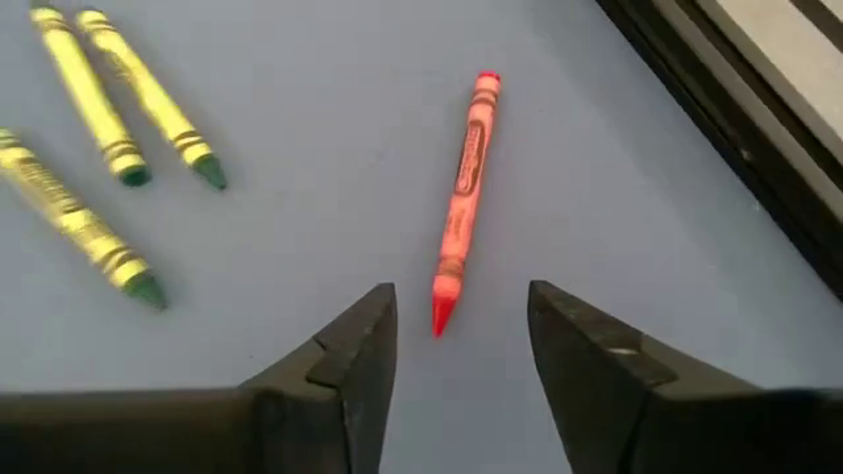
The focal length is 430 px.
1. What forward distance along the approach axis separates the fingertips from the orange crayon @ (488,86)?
2.4 inches.
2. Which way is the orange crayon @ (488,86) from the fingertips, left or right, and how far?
Right by 0.5 inches.
